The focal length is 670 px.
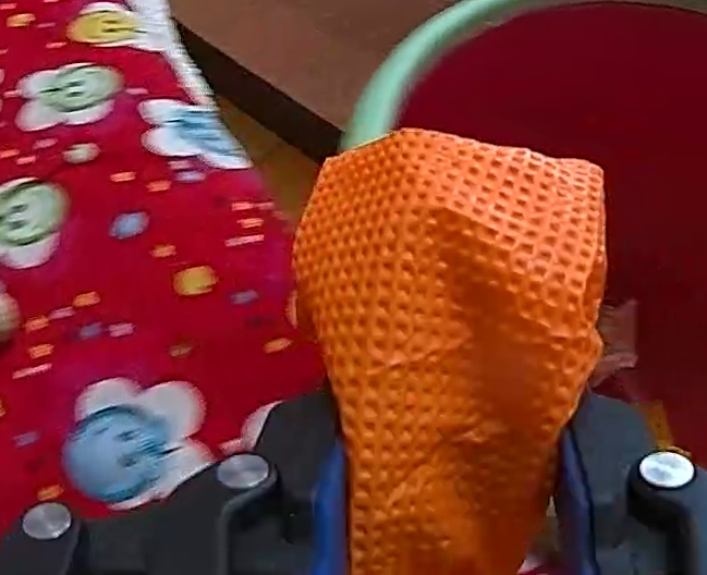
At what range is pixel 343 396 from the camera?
95mm

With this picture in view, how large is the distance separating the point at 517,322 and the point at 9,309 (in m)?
0.146

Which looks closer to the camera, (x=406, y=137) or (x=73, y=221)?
(x=406, y=137)

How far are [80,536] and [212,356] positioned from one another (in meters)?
0.100

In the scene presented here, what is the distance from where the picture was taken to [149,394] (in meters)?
0.170

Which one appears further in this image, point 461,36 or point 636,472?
point 461,36

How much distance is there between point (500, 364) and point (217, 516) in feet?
0.146

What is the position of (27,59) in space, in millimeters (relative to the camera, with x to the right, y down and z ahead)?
(-133, -83, 234)

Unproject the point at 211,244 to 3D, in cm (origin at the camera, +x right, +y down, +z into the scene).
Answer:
(-4.1, -1.2, 19.2)

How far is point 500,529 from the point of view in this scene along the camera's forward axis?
102 millimetres

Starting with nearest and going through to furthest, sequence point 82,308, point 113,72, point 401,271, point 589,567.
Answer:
point 589,567 → point 401,271 → point 82,308 → point 113,72

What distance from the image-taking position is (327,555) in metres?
0.078

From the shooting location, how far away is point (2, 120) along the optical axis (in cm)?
21.7

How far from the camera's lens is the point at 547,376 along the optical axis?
91 millimetres

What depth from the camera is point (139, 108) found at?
0.221 meters

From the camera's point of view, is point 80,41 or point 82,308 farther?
point 80,41

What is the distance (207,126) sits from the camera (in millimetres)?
227

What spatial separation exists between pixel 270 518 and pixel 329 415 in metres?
0.019

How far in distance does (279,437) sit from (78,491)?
92 millimetres

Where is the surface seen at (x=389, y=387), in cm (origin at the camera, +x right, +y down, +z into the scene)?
(0.5, 1.4, 9.4)

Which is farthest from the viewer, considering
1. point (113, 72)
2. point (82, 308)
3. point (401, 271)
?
point (113, 72)

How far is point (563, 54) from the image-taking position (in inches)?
10.43

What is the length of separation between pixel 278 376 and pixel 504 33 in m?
0.162
